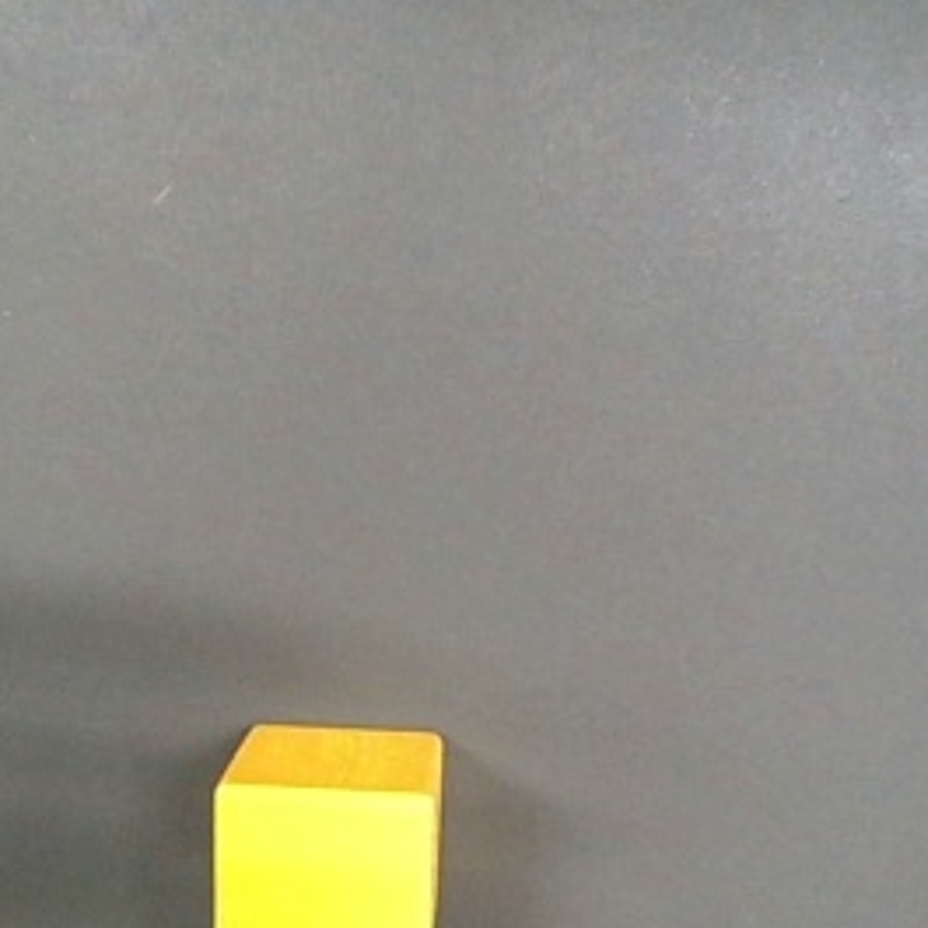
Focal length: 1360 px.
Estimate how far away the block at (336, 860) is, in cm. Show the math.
Actual size ≈ 5.2 cm
Endpoints: (212, 854), (440, 866)
Apparent size = sqrt((440 - 212)^2 + (866 - 854)^2) = 228 px
Distance = focal length * actual size / apparent size = 1360 * 5.2 / 228 = 31.0 cm
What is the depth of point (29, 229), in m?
0.33
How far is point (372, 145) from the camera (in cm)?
32.4
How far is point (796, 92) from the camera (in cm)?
31.8
